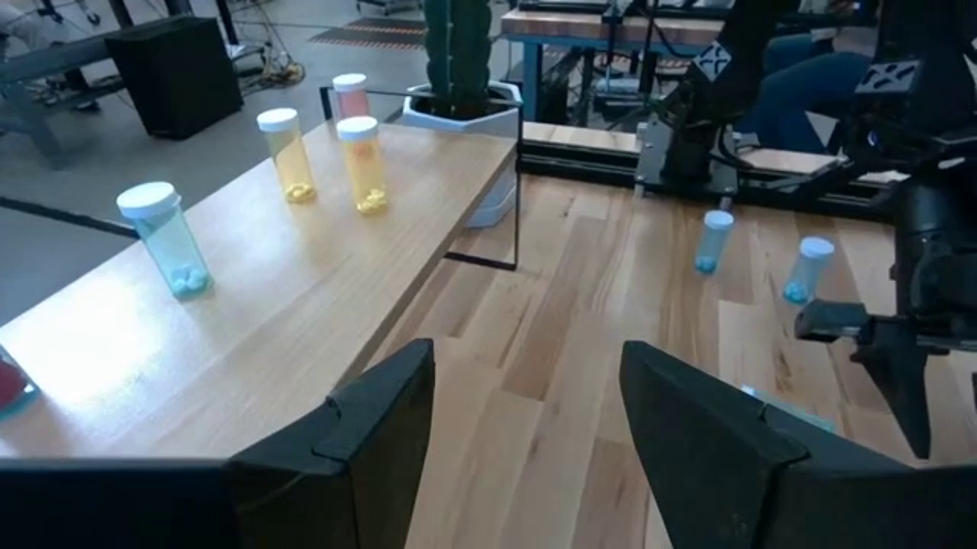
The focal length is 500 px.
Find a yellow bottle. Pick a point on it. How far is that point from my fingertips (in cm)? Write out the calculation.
Where the fingertips would meet: pixel (537, 365), depth: about 11.0 cm
Yellow bottle: pixel (357, 130), depth: about 31.1 cm
Ahead = object depth - fingertip depth = 31.1 - 11.0 = 20.1 cm
Right of the fingertips: about -9.4 cm
Down from the fingertips: about -11.3 cm
Total distance = sqrt(ahead^2 + right^2 + down^2) = sqrt(20.1^2 + (-9.4)^2 + (-11.3)^2) = 24.9 cm
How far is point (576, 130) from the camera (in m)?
0.800
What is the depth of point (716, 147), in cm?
63.2
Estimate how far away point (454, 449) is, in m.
0.365
